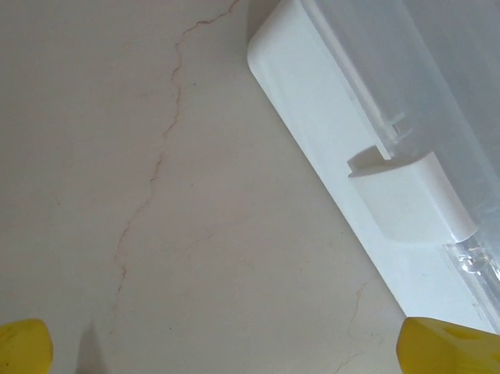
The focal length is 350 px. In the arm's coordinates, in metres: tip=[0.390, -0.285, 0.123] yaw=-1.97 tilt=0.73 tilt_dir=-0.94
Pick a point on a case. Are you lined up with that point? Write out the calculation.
Case: pixel (350, 146)
Where the gripper would land, going straight down: (144, 302)
Gap right in the picture ≈ 0.103 m
Gap up in the picture ≈ 0.083 m
Picture right, in the arm's axes = (cos(yaw), sin(yaw)) = (cos(-1.97), sin(-1.97)) = (-0.389, -0.921)
Picture up, in the arm's axes = (-sin(yaw), cos(yaw)) = (0.921, -0.389)
Move = gap right * picture right + gap up * picture up = 0.103 * (-0.389, -0.921) + 0.083 * (0.921, -0.389) = (0.036, -0.127) m
Goal = tip + move = (0.390, -0.285) + (0.036, -0.127) = (0.426, -0.412) m
Distance to move = sqrt(0.036^2 + (-0.127)^2) = 0.132 m
Lined up (within 0.02 m)? 0.132 >= 0.02, so no
